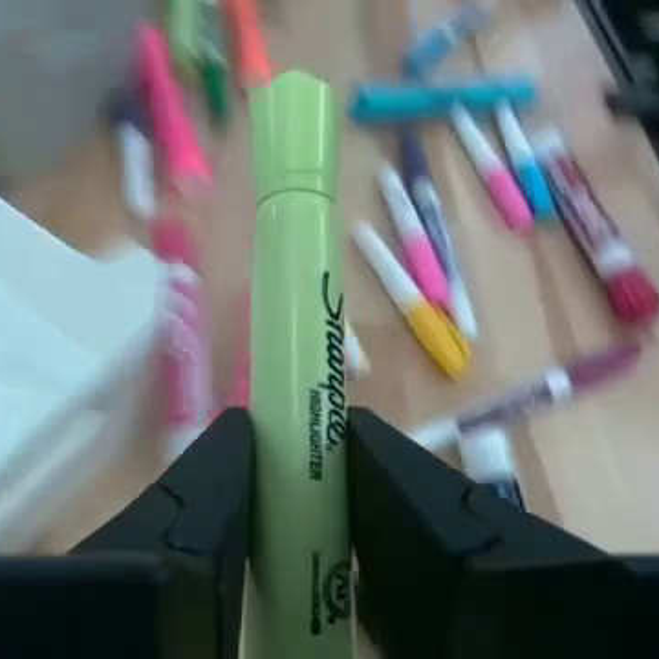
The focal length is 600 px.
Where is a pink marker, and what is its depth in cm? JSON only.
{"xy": [495, 174], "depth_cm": 31.8}
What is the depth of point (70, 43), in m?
0.261
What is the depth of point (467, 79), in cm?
37.8
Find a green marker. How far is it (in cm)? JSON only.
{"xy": [301, 550], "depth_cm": 8.7}
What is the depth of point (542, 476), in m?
0.235
